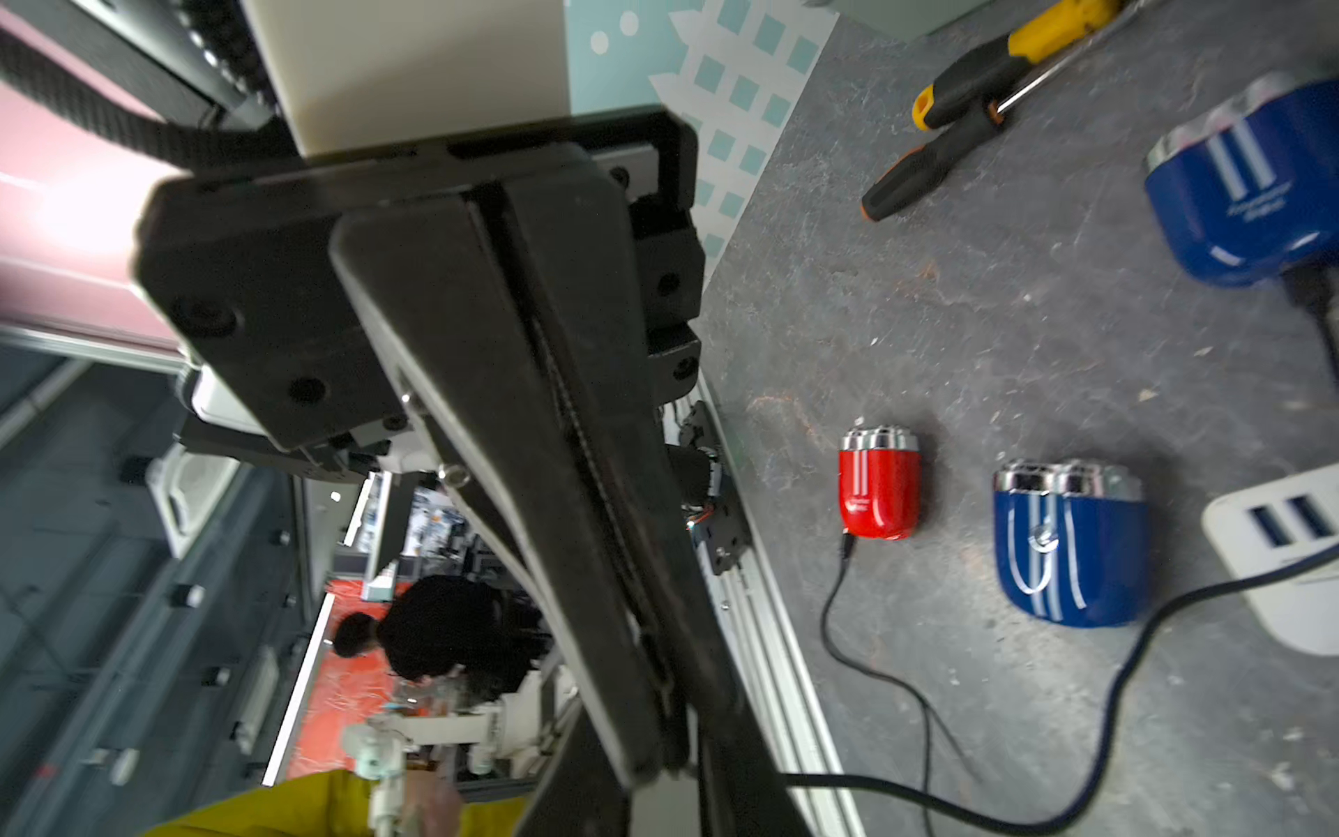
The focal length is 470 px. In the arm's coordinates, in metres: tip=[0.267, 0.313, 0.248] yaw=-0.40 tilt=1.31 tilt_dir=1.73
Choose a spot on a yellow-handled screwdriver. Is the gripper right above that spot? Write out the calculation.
Yellow-handled screwdriver: pixel (992, 68)
Where the gripper would land: (1195, 679)
Gap right in the image ≈ 0.042 m (measured in the arm's xy plane; from this camera angle, the point appears left of the landing spot)
Gap up in the image ≈ 0.309 m
Image right, in the arm's axes = (cos(yaw), sin(yaw)) = (cos(-0.40), sin(-0.40)) = (0.921, -0.389)
Image up, in the arm's axes = (-sin(yaw), cos(yaw)) = (0.389, 0.921)
Move = gap right × image right + gap up × image up = 0.042 × (0.921, -0.389) + 0.309 × (0.389, 0.921) = (0.159, 0.268) m
New position = tip + move = (0.267, 0.313) + (0.159, 0.268) = (0.426, 0.581) m
Length of the move = √(0.159² + 0.268²) = 0.312 m
Lined up (within 0.02 m)? 0.312 ≥ 0.02, so no
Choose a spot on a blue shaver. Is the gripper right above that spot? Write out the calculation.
Blue shaver: pixel (1071, 513)
Where the gripper would land: (1195, 679)
Gap right in the image ≈ -0.006 m
Gap up in the image ≈ 0.060 m
Image right, in the arm's axes = (cos(yaw), sin(yaw)) = (cos(-0.40), sin(-0.40)) = (0.921, -0.389)
Image up, in the arm's axes = (-sin(yaw), cos(yaw)) = (0.389, 0.921)
Move = gap right × image right + gap up × image up = -0.006 × (0.921, -0.389) + 0.060 × (0.389, 0.921) = (0.018, 0.058) m
New position = tip + move = (0.267, 0.313) + (0.018, 0.058) = (0.285, 0.371) m
Length of the move = √(0.018² + 0.058²) = 0.061 m
Lined up (within 0.02 m)? 0.061 ≥ 0.02, so no
